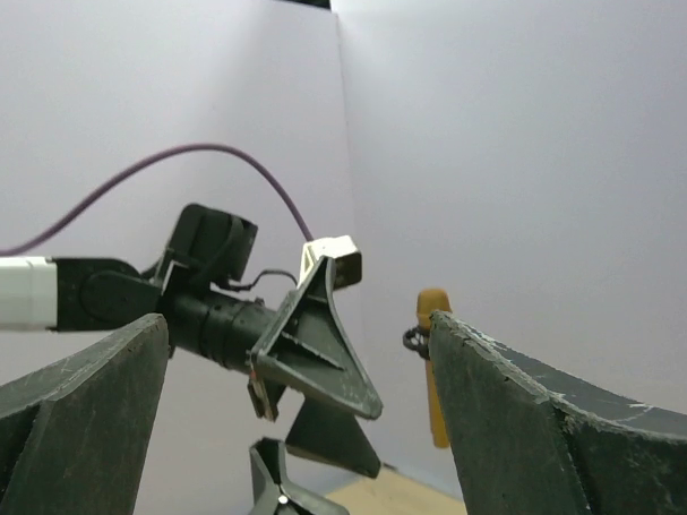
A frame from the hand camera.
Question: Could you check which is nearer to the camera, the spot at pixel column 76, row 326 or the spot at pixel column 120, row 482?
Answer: The spot at pixel column 120, row 482.

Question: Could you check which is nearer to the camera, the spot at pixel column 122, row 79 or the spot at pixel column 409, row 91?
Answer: The spot at pixel column 122, row 79.

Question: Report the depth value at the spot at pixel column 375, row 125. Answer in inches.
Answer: 37in.

